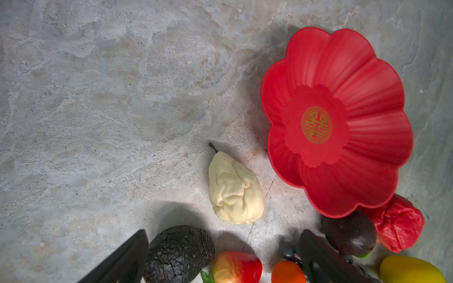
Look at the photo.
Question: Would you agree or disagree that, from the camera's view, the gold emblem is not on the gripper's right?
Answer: disagree

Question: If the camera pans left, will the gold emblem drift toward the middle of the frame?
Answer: no

